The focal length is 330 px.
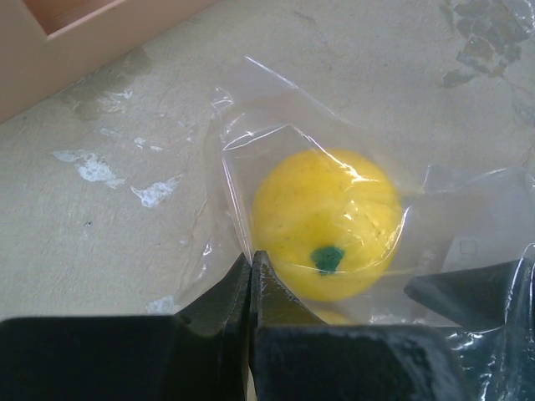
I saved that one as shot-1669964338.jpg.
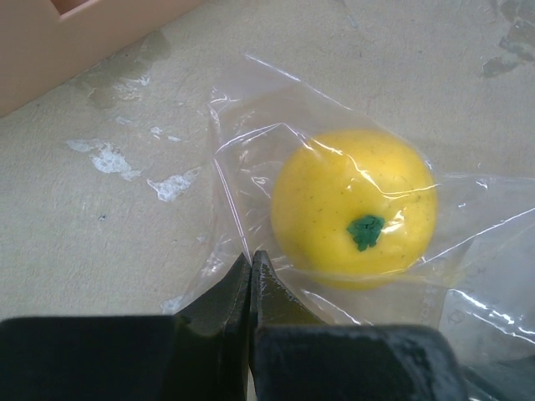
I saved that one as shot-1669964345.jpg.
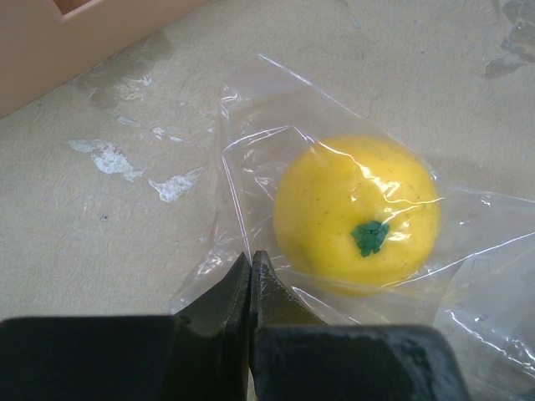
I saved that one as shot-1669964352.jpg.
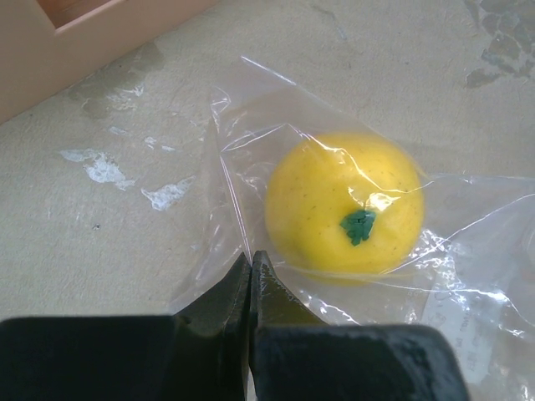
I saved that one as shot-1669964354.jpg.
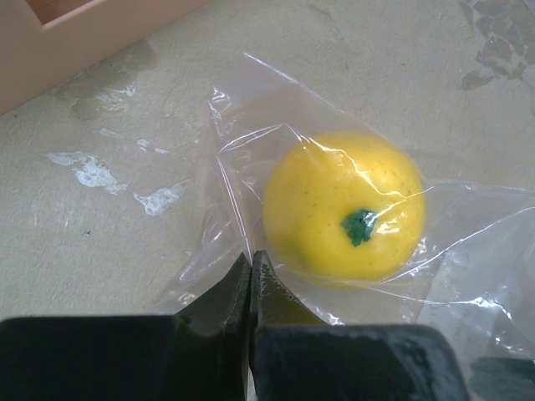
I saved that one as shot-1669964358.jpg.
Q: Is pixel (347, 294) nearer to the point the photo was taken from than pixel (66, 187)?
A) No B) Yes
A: A)
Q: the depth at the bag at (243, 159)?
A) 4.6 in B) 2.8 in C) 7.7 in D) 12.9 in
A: C)
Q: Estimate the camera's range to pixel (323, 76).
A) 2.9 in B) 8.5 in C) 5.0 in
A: B)
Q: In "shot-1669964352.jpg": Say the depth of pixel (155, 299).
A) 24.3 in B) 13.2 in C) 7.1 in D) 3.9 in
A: C)
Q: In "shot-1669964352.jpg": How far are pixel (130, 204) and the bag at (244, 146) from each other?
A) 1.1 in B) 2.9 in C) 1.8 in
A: B)
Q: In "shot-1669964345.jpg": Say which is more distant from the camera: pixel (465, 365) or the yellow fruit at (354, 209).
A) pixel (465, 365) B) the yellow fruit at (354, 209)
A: A)
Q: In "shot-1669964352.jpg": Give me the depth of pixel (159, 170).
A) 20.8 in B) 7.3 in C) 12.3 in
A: B)
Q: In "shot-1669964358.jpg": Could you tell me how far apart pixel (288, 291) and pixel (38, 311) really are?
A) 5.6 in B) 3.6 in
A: A)
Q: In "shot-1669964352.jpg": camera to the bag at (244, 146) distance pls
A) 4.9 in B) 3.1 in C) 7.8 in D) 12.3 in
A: C)
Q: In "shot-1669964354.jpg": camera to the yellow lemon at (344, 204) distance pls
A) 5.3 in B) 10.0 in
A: A)
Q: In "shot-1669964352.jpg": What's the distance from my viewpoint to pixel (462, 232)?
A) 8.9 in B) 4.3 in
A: A)
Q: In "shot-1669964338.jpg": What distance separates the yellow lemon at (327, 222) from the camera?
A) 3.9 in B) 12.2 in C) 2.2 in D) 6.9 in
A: D)
